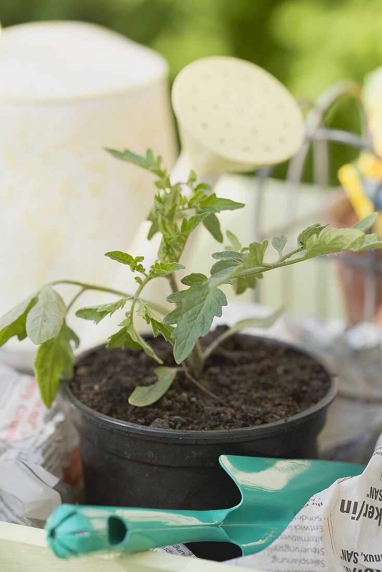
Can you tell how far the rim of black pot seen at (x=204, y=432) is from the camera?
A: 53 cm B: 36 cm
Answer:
A
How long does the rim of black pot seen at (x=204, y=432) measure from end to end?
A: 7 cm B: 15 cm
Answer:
B
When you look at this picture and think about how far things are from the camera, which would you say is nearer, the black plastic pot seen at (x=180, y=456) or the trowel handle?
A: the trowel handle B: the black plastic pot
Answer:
A
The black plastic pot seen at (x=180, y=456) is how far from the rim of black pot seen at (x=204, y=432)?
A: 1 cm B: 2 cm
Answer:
B
